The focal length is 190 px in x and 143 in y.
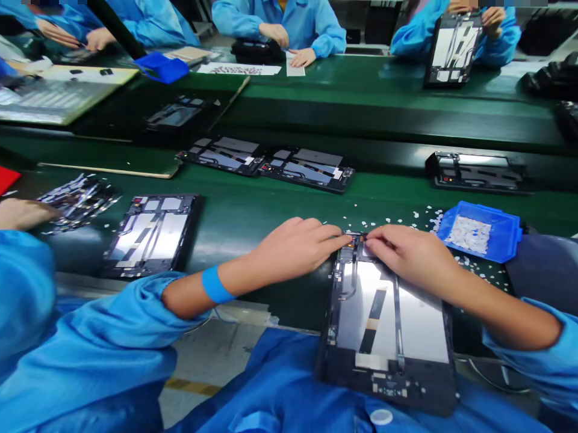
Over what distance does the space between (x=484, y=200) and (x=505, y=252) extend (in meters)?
0.19

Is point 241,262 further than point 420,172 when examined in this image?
No

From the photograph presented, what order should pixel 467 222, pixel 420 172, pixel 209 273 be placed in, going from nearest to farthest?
pixel 209 273 < pixel 467 222 < pixel 420 172

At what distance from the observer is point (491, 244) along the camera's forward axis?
14.15 inches

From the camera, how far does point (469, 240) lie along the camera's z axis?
36.9 cm

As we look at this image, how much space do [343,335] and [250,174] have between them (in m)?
0.49

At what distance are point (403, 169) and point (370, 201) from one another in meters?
0.19

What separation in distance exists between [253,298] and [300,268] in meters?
0.39

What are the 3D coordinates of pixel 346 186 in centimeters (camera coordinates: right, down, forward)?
(15.2, -10.5, 48.3)

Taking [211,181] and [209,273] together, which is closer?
[209,273]

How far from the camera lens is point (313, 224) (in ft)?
0.85

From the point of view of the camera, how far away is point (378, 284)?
0.26 meters

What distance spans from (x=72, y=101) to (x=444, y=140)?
1279 millimetres

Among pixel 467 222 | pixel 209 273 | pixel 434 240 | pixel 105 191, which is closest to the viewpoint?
pixel 434 240

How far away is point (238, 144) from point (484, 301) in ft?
2.27

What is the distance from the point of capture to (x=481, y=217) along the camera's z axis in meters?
0.39

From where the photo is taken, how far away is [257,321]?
1.244 ft

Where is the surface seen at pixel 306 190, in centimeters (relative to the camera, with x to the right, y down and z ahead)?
(5.0, -9.1, 50.3)

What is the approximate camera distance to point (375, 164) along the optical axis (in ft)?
1.73

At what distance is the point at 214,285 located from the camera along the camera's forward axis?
0.815ft

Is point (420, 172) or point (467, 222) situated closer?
point (467, 222)

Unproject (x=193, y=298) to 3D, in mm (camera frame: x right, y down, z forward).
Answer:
(-108, 126, 244)

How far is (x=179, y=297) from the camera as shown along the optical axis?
0.25m
